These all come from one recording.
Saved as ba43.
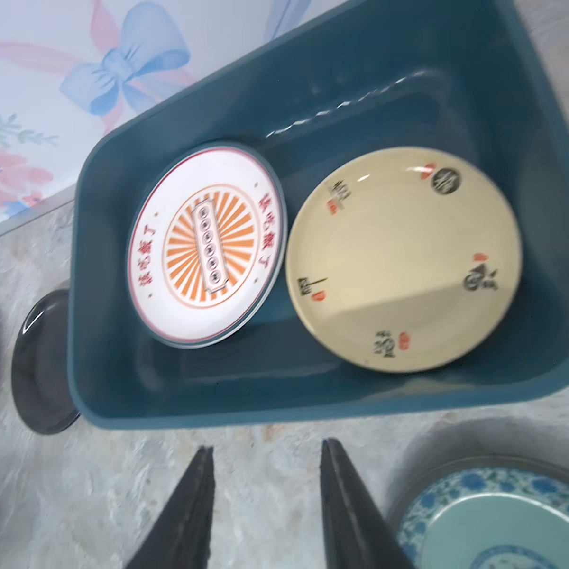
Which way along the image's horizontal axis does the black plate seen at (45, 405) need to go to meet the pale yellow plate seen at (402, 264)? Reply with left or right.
right
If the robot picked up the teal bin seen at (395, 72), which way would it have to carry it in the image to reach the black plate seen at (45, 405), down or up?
down
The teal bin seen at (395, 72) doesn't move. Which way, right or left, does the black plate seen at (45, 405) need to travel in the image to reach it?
right
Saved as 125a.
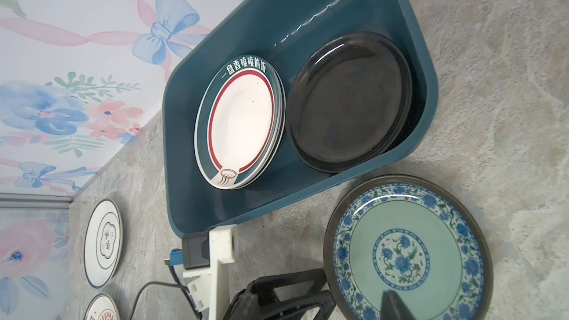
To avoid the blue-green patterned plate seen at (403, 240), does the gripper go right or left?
left
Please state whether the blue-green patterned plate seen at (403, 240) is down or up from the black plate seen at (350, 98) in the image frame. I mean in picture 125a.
down
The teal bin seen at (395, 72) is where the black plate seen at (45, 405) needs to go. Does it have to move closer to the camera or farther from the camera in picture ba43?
closer
